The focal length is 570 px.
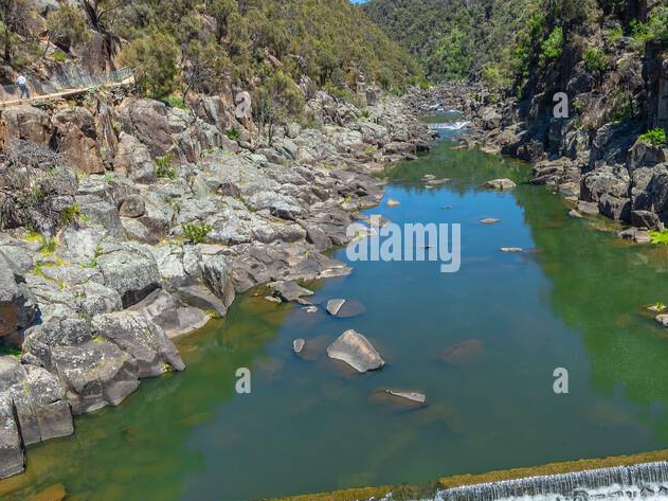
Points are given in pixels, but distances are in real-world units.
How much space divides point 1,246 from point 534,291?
2161cm

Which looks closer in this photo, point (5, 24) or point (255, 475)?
point (255, 475)

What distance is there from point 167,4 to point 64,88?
2175 cm

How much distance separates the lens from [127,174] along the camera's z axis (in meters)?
32.4

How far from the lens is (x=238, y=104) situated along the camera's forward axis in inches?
1995

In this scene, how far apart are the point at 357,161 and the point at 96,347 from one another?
40.3 m

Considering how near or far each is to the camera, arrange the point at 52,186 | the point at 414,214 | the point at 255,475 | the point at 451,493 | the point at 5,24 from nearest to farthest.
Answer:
the point at 451,493
the point at 255,475
the point at 52,186
the point at 5,24
the point at 414,214

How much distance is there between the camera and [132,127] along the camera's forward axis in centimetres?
3549

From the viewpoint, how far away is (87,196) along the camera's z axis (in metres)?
27.2

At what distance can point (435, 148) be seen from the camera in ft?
220

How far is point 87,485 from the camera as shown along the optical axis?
15.1 metres

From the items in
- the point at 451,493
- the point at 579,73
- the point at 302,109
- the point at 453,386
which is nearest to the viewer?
the point at 451,493

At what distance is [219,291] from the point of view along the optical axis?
2540 centimetres

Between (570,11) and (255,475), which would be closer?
(255,475)

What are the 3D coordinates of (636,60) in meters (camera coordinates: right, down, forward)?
(23.32, -14.38, 41.99)

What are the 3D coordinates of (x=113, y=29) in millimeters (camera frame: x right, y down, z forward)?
(-15393, -15700, 44737)

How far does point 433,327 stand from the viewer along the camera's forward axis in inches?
863

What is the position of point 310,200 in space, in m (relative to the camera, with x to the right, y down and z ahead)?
(-1.29, -3.27, 40.06)

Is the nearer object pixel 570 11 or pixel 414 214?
pixel 414 214

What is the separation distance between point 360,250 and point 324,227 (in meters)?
3.86

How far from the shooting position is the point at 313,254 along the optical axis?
1205 inches

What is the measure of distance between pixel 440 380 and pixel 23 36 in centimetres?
3112

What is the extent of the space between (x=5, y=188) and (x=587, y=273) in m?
25.8
